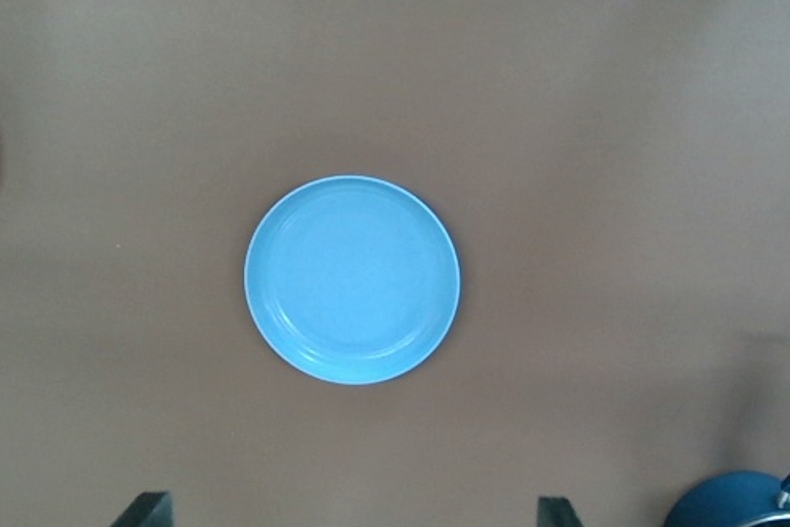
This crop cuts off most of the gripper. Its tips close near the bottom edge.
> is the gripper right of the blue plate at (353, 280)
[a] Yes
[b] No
[a] Yes
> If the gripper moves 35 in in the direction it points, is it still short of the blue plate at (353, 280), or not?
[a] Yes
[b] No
[b] No
